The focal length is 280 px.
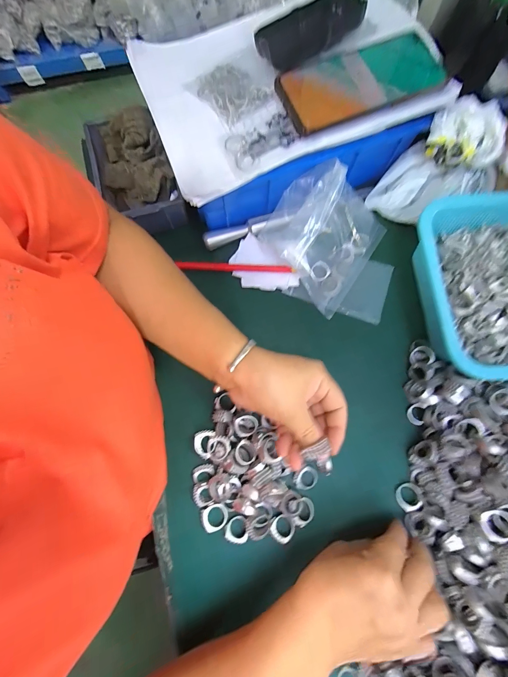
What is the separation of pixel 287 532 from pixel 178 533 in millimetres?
113

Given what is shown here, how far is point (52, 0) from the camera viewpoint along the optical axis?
1363 millimetres

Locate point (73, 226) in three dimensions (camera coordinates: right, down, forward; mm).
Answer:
(-124, -77, 191)

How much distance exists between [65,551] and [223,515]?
0.165 m

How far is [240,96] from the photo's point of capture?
28.3 cm

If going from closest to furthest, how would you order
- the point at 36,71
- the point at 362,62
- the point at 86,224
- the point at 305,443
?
the point at 86,224
the point at 305,443
the point at 362,62
the point at 36,71

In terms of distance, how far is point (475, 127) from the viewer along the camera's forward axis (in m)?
0.286

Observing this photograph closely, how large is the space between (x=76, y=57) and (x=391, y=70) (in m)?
1.944

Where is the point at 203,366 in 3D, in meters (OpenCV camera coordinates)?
(-0.045, 0.025, 0.246)

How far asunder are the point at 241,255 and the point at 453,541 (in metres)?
0.367

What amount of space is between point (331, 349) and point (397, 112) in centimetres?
25.1

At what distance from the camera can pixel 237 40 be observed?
0.316 m

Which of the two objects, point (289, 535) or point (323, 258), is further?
point (323, 258)

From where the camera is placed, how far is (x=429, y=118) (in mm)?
301

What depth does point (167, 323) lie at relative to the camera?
0.241 metres

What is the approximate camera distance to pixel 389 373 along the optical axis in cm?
32.5

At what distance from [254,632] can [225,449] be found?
0.138 metres

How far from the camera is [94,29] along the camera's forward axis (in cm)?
135.2

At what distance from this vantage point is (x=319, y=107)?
0.879 ft

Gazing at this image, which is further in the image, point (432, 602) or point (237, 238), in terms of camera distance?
point (237, 238)

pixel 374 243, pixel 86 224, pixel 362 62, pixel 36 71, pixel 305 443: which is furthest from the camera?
pixel 36 71

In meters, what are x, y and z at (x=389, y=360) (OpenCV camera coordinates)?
(0.161, 0.026, 0.329)

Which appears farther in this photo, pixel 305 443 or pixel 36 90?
pixel 36 90
